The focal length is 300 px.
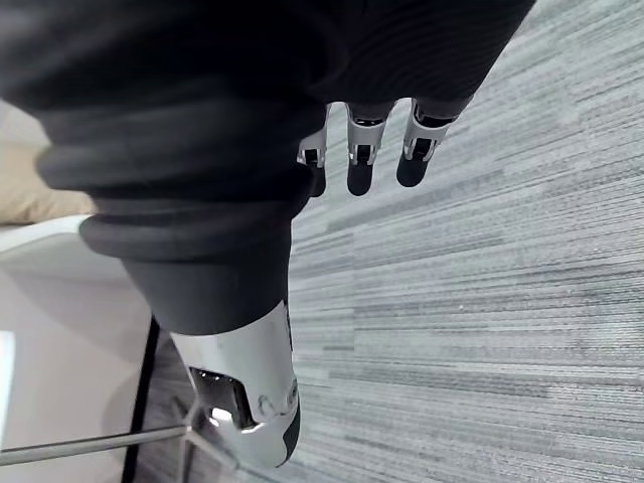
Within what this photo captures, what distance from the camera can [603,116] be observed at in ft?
1.579

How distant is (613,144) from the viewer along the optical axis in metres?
0.466

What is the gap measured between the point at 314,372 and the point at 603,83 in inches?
30.82

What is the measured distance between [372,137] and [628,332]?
51.3cm

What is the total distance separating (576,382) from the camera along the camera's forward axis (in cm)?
43.2

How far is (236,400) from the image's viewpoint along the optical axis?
0.073 m

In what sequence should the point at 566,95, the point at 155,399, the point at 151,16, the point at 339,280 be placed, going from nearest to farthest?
the point at 151,16 < the point at 566,95 < the point at 339,280 < the point at 155,399

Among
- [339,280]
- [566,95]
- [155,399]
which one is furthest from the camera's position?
[155,399]

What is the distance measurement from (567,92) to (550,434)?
559 mm

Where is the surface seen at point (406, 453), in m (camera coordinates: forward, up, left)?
(0.548, -0.365, -0.164)

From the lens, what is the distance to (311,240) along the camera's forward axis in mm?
842

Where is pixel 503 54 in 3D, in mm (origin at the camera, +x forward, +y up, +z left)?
(606, 402, -379)

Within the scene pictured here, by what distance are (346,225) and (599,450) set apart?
59.0cm

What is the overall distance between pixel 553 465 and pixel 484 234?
1.187 ft

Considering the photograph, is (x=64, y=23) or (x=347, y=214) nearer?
(x=64, y=23)

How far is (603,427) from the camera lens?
0.402 m

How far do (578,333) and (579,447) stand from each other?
15.7 cm

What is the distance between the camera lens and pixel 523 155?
542 mm

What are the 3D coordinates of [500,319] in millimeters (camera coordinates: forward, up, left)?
(508, -111, -310)

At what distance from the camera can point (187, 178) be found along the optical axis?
0.160 feet

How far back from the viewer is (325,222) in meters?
0.823

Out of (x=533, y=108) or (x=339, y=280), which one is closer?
(x=533, y=108)
